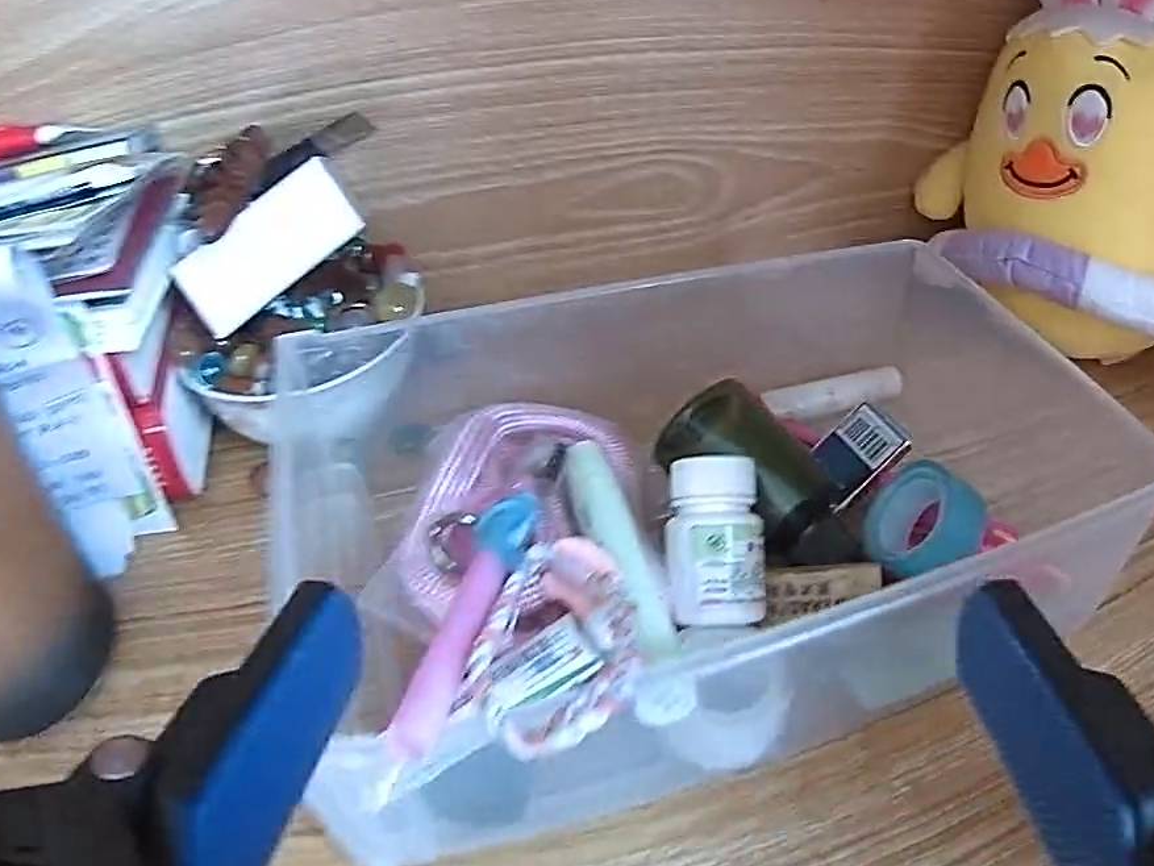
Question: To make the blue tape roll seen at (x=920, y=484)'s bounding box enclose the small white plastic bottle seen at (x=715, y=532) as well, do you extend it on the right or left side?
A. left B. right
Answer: A.

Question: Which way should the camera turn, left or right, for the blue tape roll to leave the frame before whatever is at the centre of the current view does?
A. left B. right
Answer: A.

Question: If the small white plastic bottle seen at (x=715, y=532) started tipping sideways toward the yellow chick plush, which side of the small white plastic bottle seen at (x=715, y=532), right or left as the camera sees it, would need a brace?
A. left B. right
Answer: B.

